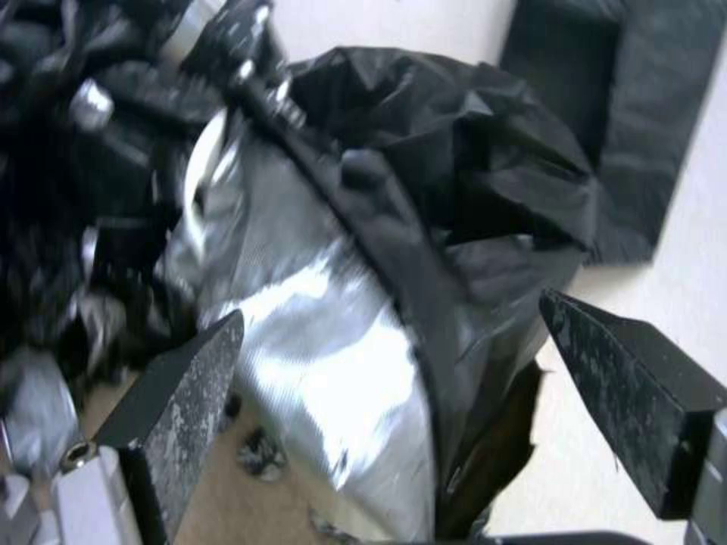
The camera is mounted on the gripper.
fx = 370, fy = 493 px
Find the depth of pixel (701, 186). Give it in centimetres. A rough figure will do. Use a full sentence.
The camera sees pixel (701, 186) at a depth of 38 cm.
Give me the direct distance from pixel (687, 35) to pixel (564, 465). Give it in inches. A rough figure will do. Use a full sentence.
Taking depth into account, pixel (687, 35) and pixel (564, 465) are 15 in apart.
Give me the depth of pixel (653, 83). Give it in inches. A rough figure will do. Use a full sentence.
The camera sees pixel (653, 83) at a depth of 14 in.
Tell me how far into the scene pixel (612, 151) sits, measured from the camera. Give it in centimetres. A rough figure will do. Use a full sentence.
From the viewpoint of this photo, pixel (612, 151) is 38 cm away.
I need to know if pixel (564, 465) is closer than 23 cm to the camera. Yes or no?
no
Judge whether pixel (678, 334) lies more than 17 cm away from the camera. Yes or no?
yes
